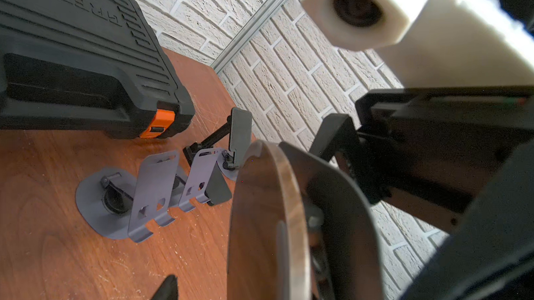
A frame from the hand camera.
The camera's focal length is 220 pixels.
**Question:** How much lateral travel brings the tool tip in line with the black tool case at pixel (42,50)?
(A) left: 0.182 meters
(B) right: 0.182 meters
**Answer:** A

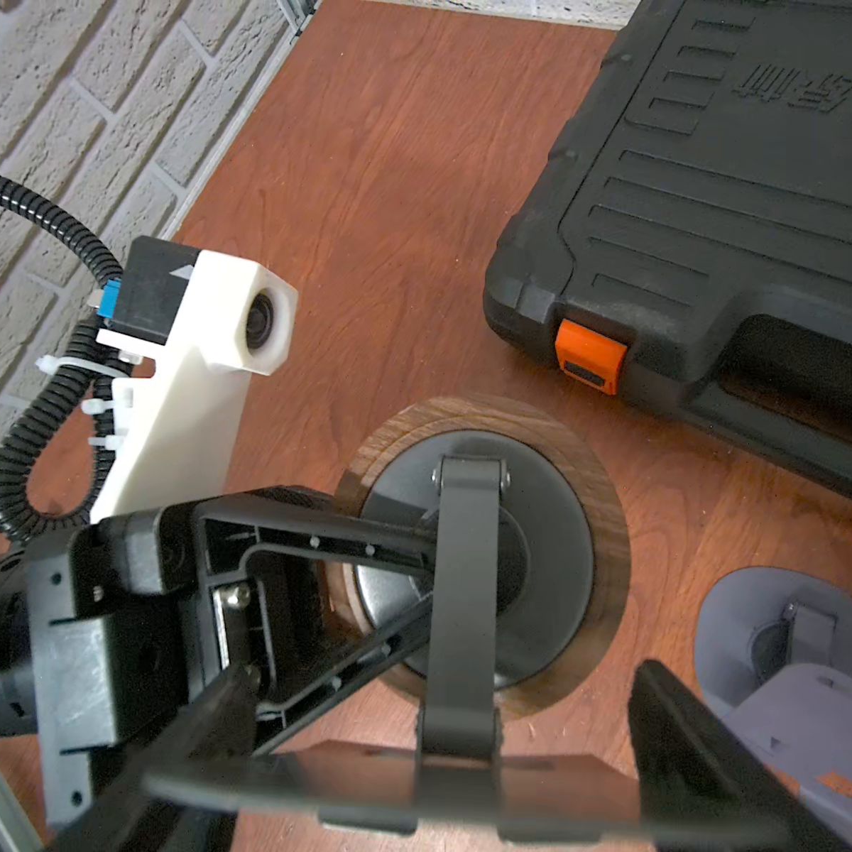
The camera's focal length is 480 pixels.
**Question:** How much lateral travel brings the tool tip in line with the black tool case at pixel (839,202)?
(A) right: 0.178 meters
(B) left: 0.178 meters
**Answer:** A

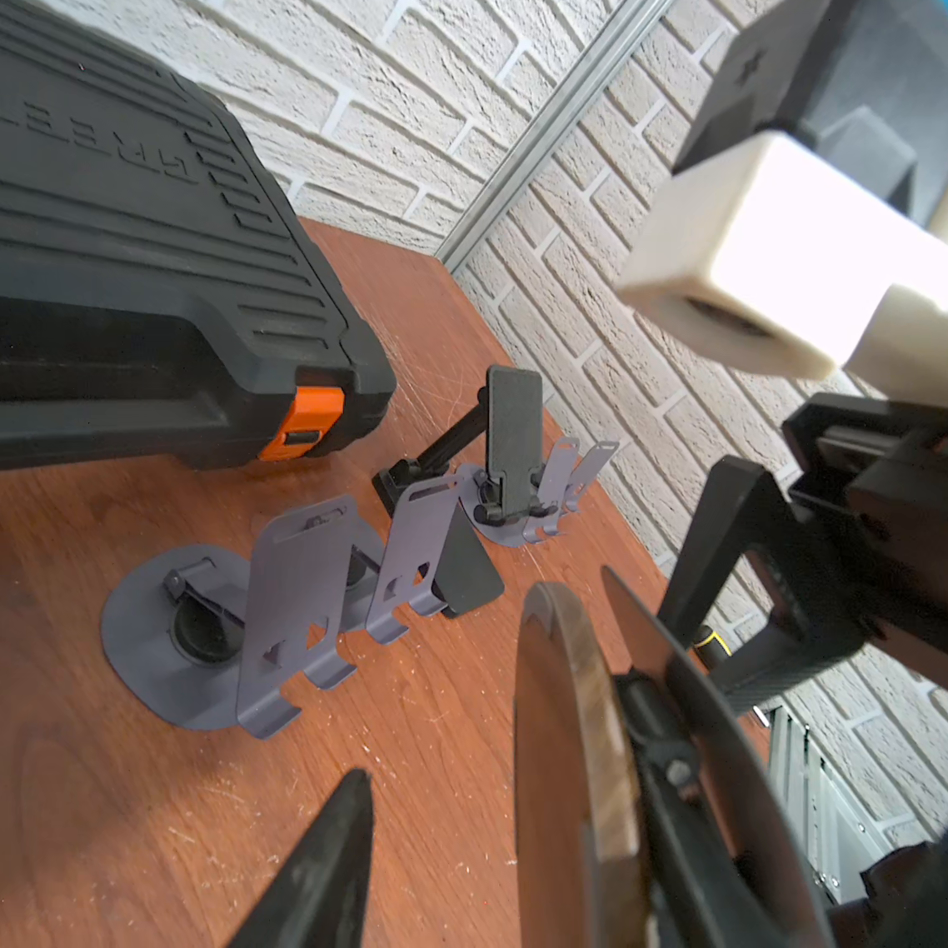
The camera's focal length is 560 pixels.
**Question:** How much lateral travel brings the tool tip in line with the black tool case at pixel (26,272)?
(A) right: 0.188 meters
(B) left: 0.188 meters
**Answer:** B

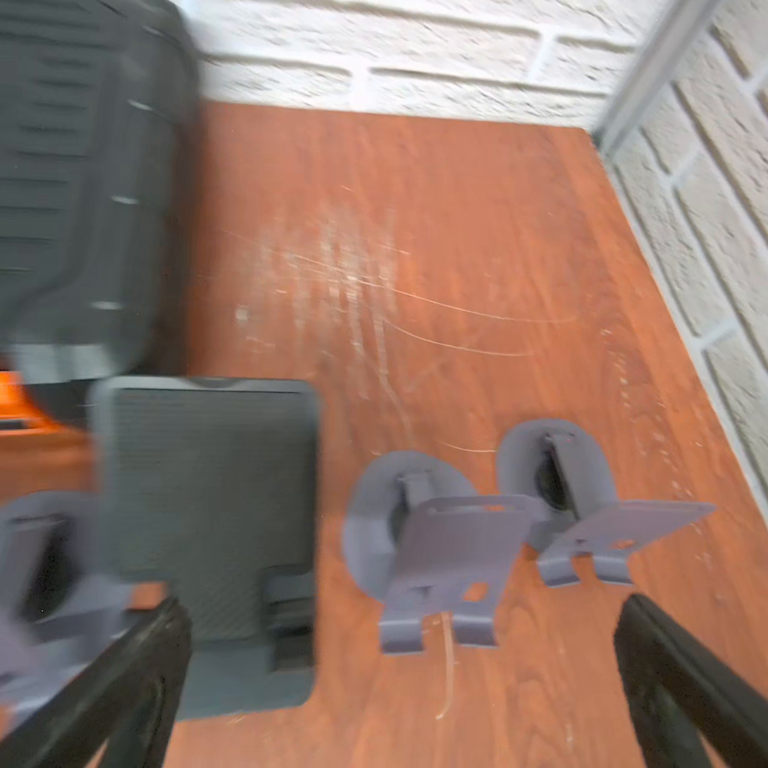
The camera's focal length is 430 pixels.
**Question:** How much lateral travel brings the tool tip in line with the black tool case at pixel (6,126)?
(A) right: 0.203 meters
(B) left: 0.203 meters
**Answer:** B

